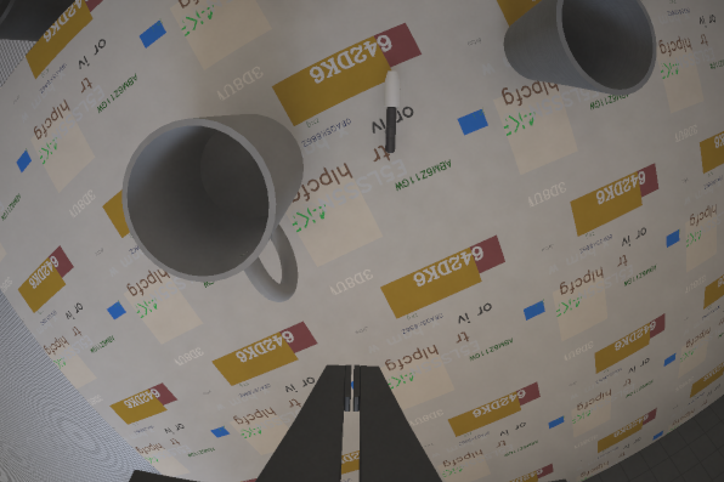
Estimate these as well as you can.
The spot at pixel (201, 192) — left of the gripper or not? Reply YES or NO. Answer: YES.
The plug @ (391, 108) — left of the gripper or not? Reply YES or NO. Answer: NO.
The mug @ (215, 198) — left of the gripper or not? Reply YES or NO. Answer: YES.
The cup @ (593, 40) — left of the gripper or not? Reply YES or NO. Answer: NO.
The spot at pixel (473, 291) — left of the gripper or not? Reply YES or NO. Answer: NO.
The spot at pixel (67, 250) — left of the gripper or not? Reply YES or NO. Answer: YES.
